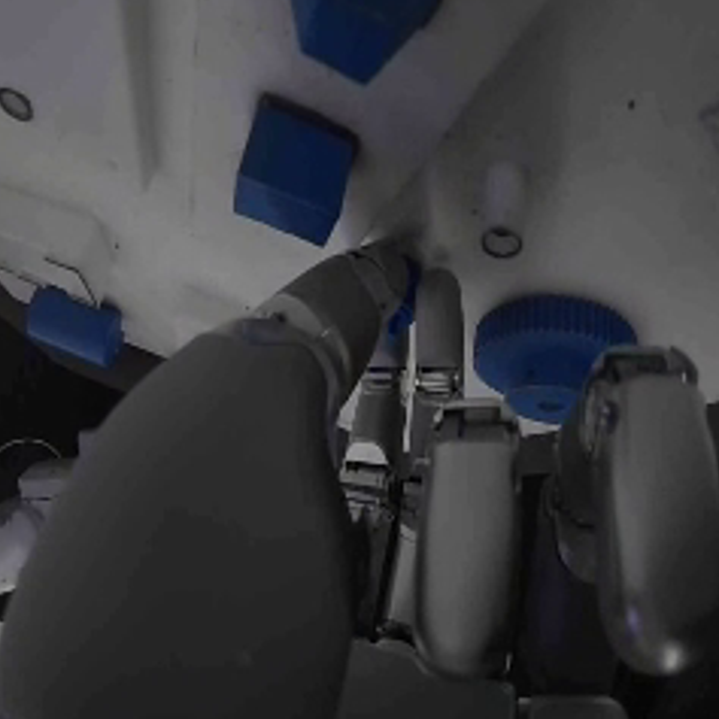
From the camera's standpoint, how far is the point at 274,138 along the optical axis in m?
0.075

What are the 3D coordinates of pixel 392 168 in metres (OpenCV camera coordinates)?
(0.008, -0.033, 0.087)

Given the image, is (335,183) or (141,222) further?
(141,222)

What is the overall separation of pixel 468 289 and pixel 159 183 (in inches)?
4.16

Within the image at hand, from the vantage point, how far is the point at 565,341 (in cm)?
12.0

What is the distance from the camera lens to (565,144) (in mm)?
79

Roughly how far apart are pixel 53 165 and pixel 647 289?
7.79 inches

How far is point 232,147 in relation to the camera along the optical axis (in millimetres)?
90

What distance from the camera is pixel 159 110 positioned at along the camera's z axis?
0.093m

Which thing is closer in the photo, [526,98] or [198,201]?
[526,98]

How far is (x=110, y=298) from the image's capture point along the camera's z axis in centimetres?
21.8

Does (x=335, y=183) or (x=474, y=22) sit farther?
(x=335, y=183)

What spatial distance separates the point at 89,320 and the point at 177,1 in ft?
0.652

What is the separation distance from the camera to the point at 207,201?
0.110 meters

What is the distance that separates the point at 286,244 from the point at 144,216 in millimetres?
61

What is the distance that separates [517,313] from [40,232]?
18.4cm

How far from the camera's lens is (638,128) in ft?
0.226

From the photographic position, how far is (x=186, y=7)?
0.068 m

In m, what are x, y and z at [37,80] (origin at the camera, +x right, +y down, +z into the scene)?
(-0.077, -0.058, 0.073)

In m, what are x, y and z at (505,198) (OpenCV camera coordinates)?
(0.032, -0.028, 0.084)

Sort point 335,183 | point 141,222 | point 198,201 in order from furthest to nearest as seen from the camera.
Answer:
1. point 141,222
2. point 198,201
3. point 335,183

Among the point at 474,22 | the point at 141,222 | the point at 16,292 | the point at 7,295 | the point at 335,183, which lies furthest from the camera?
the point at 7,295

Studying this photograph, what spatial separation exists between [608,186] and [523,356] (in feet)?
0.190
